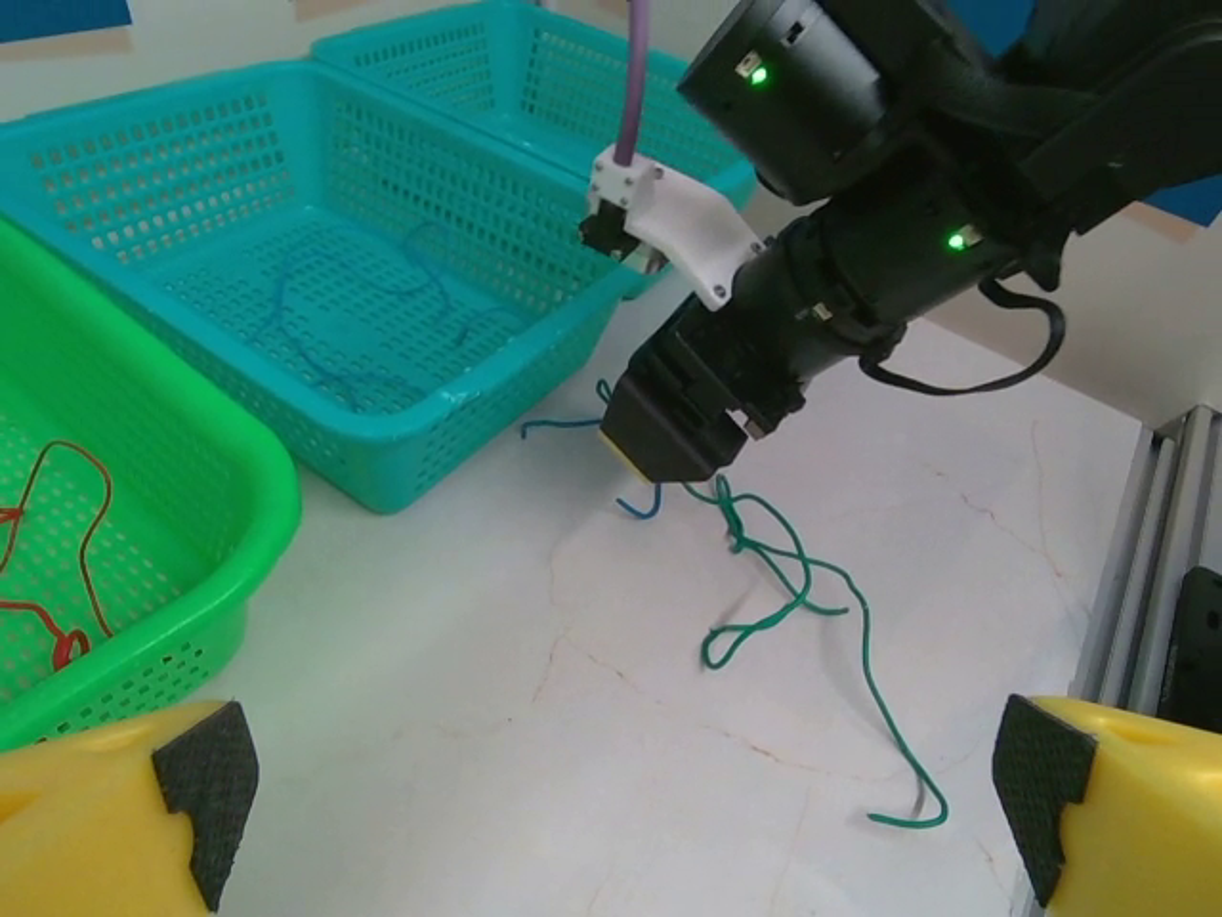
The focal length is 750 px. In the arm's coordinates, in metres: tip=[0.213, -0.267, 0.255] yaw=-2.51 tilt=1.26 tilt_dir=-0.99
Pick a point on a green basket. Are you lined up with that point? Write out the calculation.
Green basket: pixel (205, 511)
Where the gripper would land if lowered straight down: below the picture
Offset right in the picture ≈ -0.165 m
Offset up in the picture ≈ 0.188 m
Picture right, in the arm's axes = (cos(yaw), sin(yaw)) = (cos(-2.51), sin(-2.51)) = (-0.807, -0.590)
Picture up, in the arm's axes = (-sin(yaw), cos(yaw)) = (0.590, -0.807)
Move = offset right × picture right + offset up × picture up = -0.165 × (-0.807, -0.590) + 0.188 × (0.590, -0.807) = (0.244, -0.054) m
Target = tip + move = (0.213, -0.267) + (0.244, -0.054) = (0.457, -0.321) m
Distance to move = √(0.244² + (-0.054)²) = 0.250 m
Lined up (within 0.02 m)? 0.250 ≥ 0.02, so no
